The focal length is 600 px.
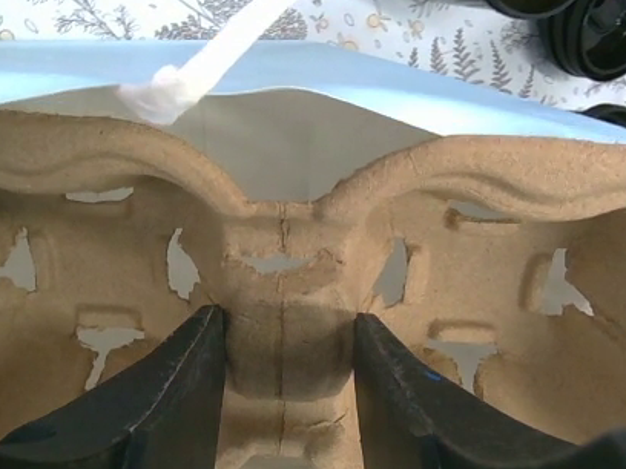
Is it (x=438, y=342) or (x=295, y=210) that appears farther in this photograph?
(x=438, y=342)

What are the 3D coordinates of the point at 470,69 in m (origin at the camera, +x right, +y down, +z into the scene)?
(0.112, -0.117, 0.435)

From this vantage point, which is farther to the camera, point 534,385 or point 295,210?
point 534,385

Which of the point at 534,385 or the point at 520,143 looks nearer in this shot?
the point at 520,143

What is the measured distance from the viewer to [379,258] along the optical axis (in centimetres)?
15.3

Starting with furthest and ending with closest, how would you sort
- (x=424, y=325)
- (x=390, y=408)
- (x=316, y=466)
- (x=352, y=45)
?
(x=352, y=45), (x=424, y=325), (x=316, y=466), (x=390, y=408)

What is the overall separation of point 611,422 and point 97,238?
0.476ft

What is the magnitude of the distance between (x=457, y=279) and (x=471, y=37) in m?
0.308

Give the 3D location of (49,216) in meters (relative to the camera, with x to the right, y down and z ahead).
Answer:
(-0.069, -0.005, 0.156)

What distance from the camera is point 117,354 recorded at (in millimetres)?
182

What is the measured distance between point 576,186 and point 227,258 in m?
0.077

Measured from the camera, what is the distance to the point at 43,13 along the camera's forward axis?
1.051 feet

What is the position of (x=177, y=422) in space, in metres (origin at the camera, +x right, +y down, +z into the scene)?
(-0.020, 0.028, 0.087)

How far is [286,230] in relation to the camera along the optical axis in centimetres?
13.5

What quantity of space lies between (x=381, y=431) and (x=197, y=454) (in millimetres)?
32

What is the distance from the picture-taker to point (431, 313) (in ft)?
0.565

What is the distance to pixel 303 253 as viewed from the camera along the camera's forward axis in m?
0.139

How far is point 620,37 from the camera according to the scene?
43.3 centimetres

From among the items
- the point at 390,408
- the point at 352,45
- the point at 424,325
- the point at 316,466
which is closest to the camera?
the point at 390,408

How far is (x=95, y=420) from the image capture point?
7.9 cm

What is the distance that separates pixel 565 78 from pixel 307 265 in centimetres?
40.5

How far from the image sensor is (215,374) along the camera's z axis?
0.414 ft
